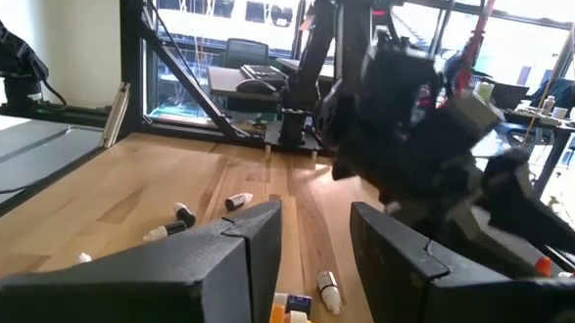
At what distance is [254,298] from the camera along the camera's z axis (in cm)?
6.6

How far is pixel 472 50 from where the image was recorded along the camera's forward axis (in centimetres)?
67.6

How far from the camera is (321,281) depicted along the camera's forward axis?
0.341m

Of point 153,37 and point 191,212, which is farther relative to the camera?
point 153,37

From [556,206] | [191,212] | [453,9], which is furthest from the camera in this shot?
[453,9]

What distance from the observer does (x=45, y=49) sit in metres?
2.995

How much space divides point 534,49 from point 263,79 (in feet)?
12.184

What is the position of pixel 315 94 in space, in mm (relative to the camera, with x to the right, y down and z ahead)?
(60, -140, 661)

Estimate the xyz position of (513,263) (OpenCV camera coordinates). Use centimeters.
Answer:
(15.0, 6.8, 20.7)

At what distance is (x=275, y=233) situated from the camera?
0.094 metres

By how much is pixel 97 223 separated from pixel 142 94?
1.267 feet

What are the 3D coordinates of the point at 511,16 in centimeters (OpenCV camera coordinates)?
(239.8, -155.5, 331.1)

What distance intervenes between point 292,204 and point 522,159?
12.69 inches

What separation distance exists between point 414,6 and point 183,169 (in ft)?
11.941

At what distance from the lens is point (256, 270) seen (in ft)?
0.211

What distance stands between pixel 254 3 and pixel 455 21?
2165 mm

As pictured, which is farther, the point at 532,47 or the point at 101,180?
the point at 532,47

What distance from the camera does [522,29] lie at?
3.347 metres

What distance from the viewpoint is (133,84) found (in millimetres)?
682

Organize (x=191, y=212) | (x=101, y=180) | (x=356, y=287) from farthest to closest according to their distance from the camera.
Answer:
(x=101, y=180)
(x=191, y=212)
(x=356, y=287)

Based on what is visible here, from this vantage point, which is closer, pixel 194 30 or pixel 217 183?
pixel 217 183

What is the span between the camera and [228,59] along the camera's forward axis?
3320mm

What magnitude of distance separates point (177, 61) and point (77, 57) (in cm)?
309.5
